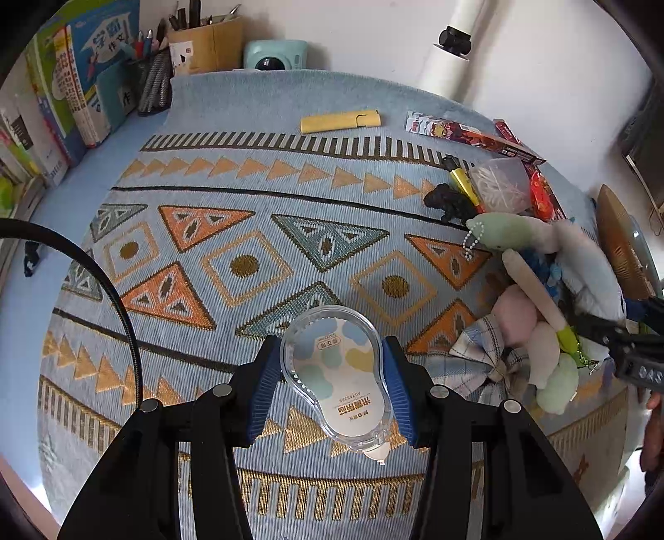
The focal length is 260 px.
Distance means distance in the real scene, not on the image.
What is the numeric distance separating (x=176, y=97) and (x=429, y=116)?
28.6 cm

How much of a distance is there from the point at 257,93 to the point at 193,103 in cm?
7.9

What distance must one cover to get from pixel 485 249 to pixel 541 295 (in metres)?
0.070

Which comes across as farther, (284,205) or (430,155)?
(430,155)

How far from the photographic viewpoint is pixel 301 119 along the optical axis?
21.8 cm

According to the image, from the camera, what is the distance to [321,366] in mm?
112

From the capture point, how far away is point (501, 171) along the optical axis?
0.192m

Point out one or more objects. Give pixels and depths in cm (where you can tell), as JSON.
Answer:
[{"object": "yellow utility knife", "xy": [339, 121], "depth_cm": 21.4}, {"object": "worktop", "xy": [137, 125], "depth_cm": 22.5}, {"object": "clear teardrop-shaped correction tape dispenser", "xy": [337, 374]}, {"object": "pale blue woven mat", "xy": [257, 195], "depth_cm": 18.2}]

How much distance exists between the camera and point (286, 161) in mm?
203

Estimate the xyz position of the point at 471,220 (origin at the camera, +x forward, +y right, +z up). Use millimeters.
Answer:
(168, 107, 42)

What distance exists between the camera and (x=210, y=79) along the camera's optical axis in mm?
195

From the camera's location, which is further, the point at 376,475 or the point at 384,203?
the point at 384,203

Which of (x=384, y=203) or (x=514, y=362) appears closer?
(x=514, y=362)

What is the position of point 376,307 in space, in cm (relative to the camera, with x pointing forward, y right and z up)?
(15.5, 2.9, -1.8)

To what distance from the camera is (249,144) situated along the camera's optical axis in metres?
0.209

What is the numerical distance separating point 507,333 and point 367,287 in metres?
0.100

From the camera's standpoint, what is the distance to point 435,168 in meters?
0.202

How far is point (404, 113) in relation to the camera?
0.224m
